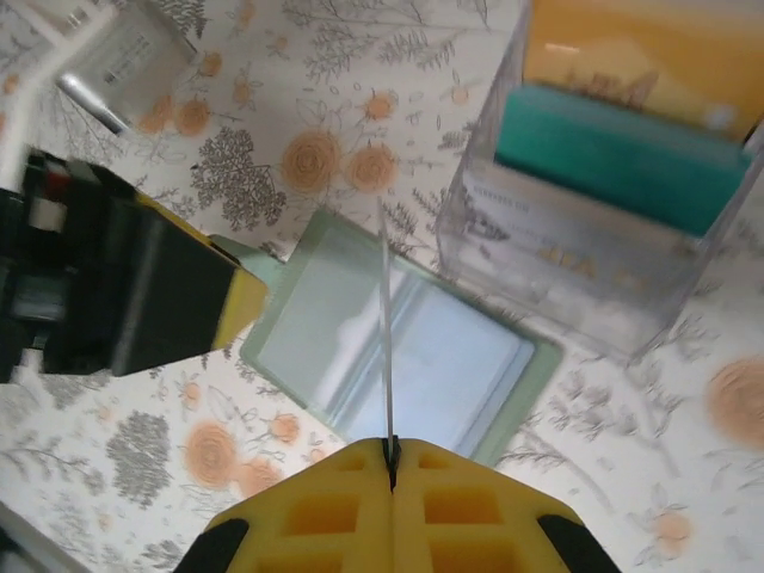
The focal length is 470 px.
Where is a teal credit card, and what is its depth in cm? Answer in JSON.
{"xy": [666, 172], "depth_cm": 16.6}
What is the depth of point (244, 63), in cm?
31.7
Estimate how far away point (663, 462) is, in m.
0.207
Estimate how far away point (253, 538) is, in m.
0.059
